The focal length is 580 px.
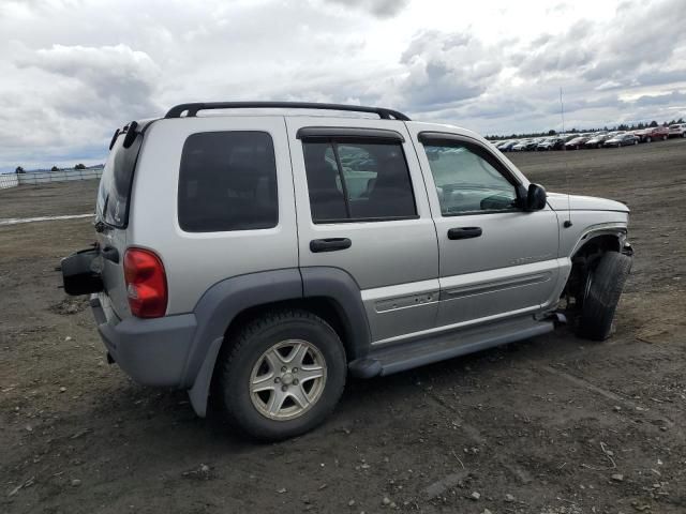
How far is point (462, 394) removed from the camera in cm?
409

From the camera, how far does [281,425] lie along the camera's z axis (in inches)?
137

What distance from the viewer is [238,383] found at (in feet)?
10.8

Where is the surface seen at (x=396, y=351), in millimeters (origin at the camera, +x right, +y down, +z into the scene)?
(360, 644, 3941)

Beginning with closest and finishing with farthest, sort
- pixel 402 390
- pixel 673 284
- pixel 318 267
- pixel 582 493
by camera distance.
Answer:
pixel 582 493
pixel 318 267
pixel 402 390
pixel 673 284

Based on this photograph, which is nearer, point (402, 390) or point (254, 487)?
point (254, 487)

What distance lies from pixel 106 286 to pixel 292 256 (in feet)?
4.08

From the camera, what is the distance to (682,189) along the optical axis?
51.5ft

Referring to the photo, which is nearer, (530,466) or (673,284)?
(530,466)

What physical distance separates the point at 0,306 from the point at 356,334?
5524 millimetres

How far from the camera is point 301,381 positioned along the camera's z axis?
355 cm

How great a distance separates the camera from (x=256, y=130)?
3.47m

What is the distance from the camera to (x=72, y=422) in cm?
399

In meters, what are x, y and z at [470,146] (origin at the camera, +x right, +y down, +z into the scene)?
(0.95, -0.83, 4.36)

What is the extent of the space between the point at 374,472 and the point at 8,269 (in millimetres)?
8716

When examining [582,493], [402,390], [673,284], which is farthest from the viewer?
[673,284]

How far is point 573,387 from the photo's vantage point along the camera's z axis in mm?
4113

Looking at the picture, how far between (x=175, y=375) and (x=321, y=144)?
1.64m

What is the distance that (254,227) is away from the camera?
10.9 ft

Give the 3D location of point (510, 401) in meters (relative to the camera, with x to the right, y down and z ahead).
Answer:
(1.14, 0.98, 3.95)

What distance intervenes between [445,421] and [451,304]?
0.81 meters

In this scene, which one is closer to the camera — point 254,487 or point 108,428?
point 254,487

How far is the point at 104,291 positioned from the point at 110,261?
1.47ft
